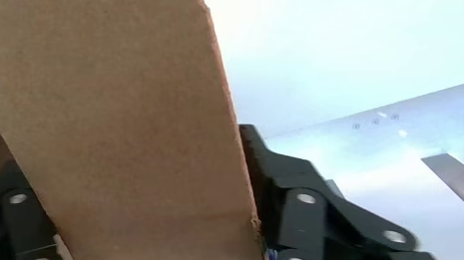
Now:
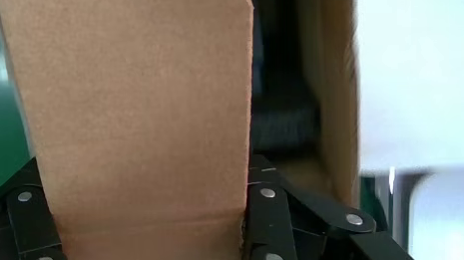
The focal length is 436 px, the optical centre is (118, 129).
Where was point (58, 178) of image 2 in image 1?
moved
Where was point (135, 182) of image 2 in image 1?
moved
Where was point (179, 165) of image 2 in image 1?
moved
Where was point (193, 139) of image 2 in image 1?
moved
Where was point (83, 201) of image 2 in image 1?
moved
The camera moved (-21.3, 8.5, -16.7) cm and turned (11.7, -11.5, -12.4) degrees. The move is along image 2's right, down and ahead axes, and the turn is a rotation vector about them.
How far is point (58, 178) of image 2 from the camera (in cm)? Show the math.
Match in image 1: it moved, so can't triangulate
Estimated depth ~ 11.4 cm
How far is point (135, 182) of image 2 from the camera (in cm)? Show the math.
Match in image 1: it moved, so can't triangulate
Estimated depth ~ 11.4 cm
